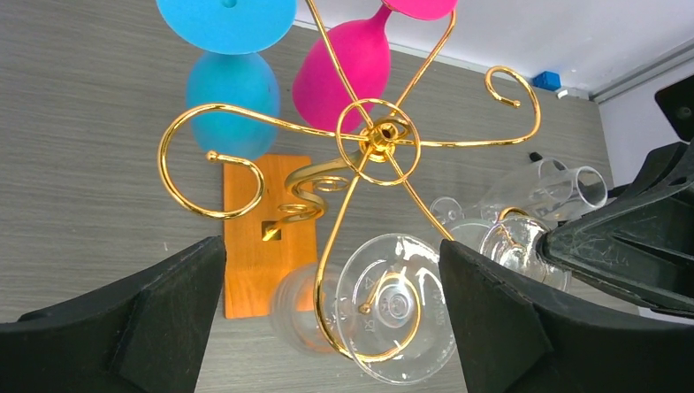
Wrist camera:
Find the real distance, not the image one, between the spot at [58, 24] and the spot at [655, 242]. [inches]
Somewhere around 25.5 in.
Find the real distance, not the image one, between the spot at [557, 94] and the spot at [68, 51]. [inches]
Somewhere around 34.7 in.
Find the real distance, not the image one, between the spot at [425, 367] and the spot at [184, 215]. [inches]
Somewhere around 15.4 in.
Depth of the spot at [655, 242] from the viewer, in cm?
Depth: 20.2 cm.
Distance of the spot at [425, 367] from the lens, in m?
The depth is 0.177 m.
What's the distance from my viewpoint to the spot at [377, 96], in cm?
Somewhere near 34.0 cm.
